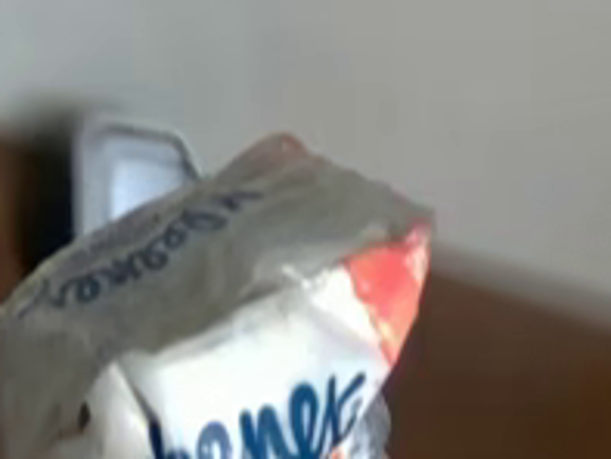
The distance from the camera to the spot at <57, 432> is 6.9 cm.
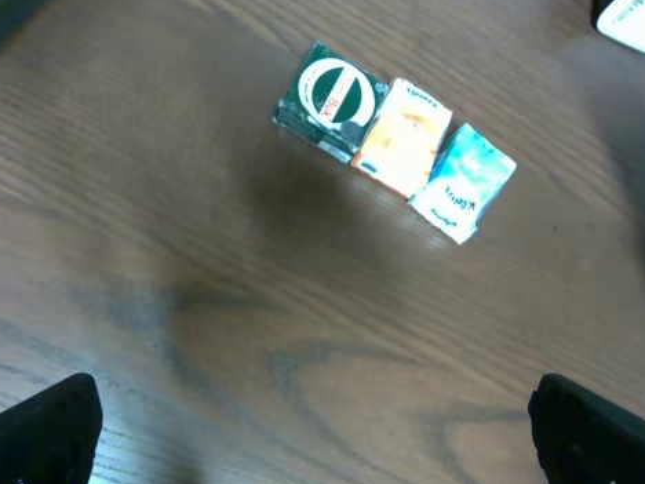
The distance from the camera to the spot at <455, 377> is 31.0 cm.
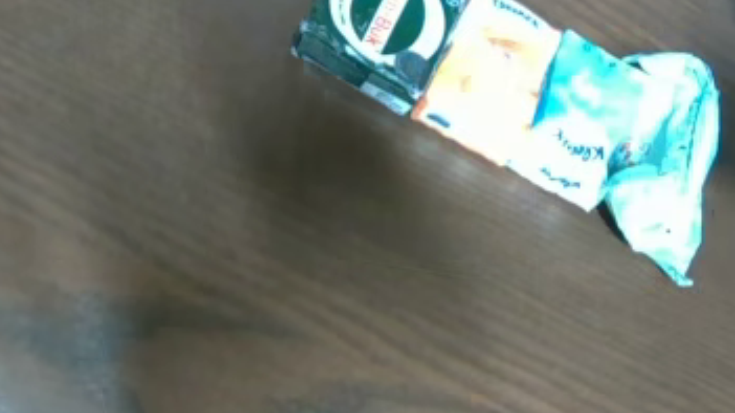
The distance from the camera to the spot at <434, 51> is 31.3 cm.
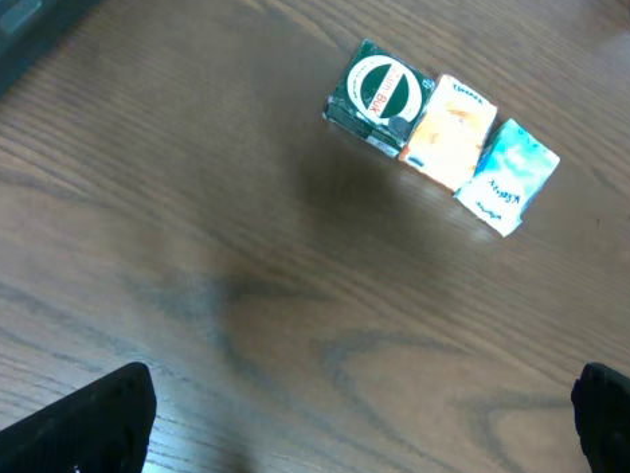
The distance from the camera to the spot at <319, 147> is 31.2 cm.
